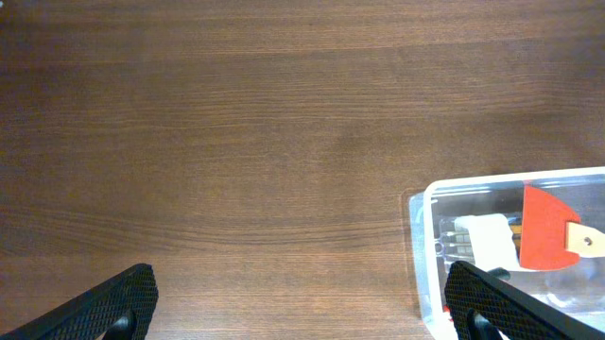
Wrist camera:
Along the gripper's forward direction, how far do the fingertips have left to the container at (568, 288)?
20.3 cm along the approach axis.
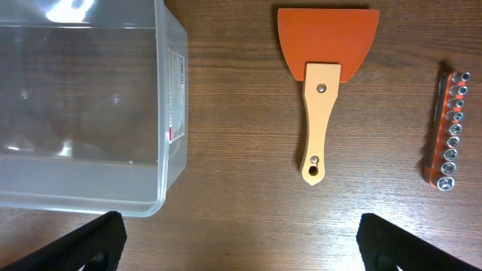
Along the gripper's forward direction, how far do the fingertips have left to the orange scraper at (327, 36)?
19.3 cm along the approach axis.
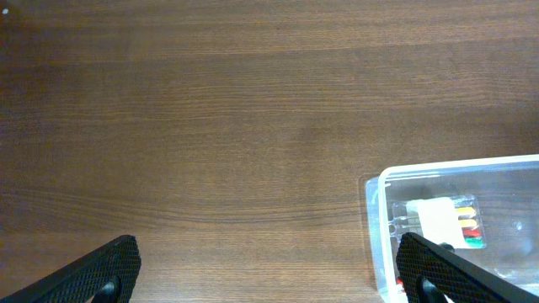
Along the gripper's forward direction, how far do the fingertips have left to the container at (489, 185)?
26.0 cm along the approach axis.
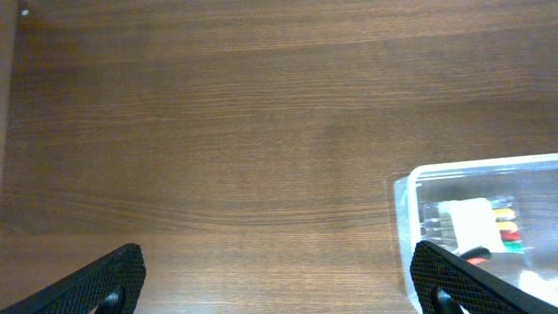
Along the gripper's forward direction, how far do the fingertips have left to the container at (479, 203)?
21.9 cm along the approach axis.
